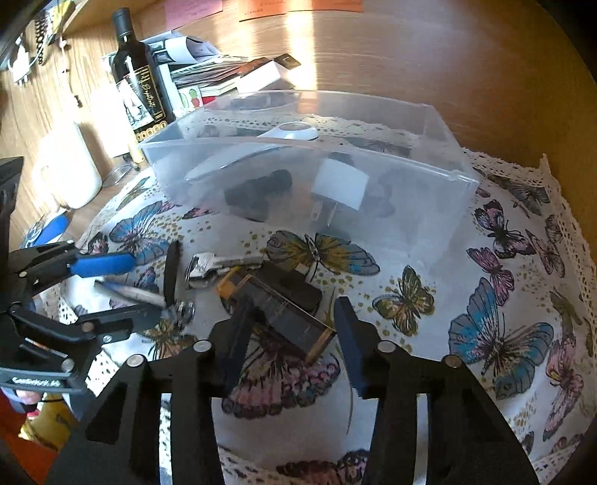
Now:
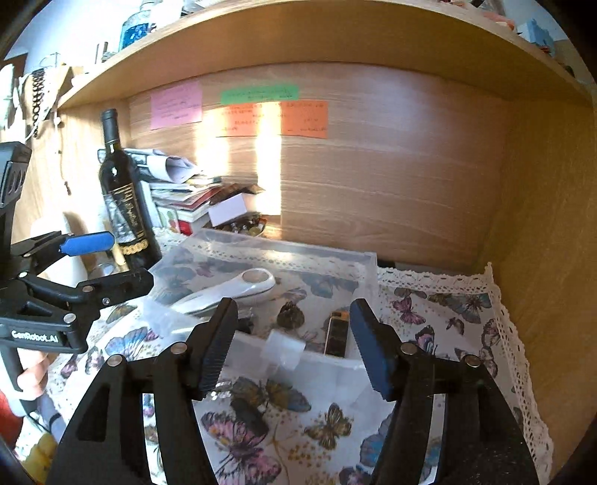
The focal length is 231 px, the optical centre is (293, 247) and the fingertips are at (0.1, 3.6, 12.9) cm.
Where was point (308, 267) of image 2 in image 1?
[353, 133]
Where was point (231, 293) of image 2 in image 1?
[265, 144]
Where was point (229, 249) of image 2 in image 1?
[261, 115]
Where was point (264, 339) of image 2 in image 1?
[311, 180]
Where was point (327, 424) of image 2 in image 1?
[402, 295]
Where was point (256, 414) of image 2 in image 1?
[301, 280]
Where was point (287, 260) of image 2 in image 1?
[328, 126]
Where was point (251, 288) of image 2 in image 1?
[289, 137]
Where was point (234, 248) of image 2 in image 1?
[267, 114]
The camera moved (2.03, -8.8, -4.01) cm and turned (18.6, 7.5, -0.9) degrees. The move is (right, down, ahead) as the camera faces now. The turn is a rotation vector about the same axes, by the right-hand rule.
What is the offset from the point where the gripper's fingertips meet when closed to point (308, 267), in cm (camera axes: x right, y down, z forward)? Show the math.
In image 1: (353, 133)
Lens distortion: too large to triangulate
Estimated depth ≈ 36.3 cm
Right of the camera = (x - centre x) · depth / focal length = (308 - 293) · 36.3 / 231 = 2.4 cm
Down from the camera = (y - centre y) · depth / focal length = (267 - 247) · 36.3 / 231 = 3.1 cm
Offset = (right, down, depth) - fingertips = (2.4, 3.1, 36.3) - (0.1, 3.6, 12.9) = (2.3, -0.5, 23.4) cm
Between the fingers? no
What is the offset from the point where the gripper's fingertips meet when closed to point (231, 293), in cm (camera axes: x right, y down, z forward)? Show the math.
In image 1: (265, 144)
Lens distortion: too large to triangulate
Estimated depth ≈ 27.2 cm
Right of the camera ≈ -7.6 cm
Down from the camera ≈ 5.6 cm
Offset = (right, down, depth) - fingertips = (-7.6, 5.6, 27.2) - (0.1, 3.6, 12.9) = (-7.7, 2.0, 14.3) cm
Between the fingers? no
